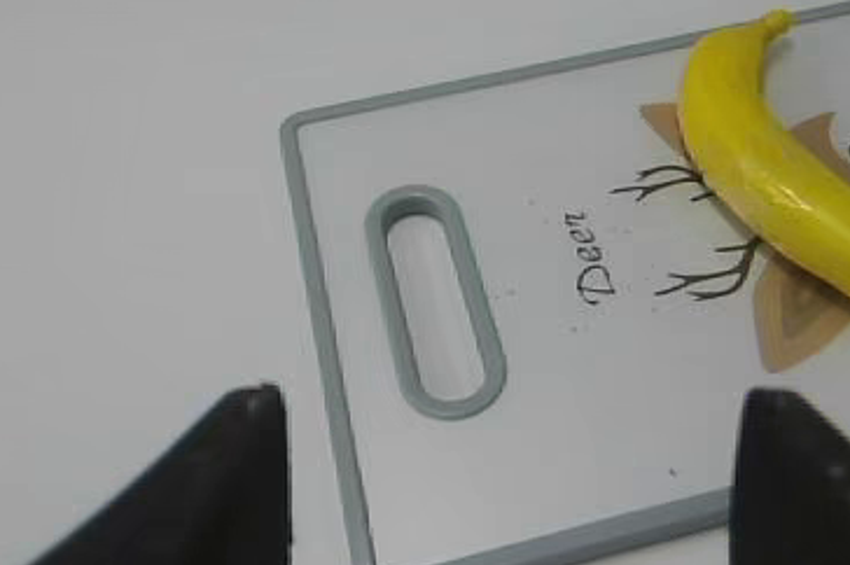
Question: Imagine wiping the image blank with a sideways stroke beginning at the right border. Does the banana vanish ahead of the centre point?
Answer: yes

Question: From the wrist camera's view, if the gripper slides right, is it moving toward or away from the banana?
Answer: toward

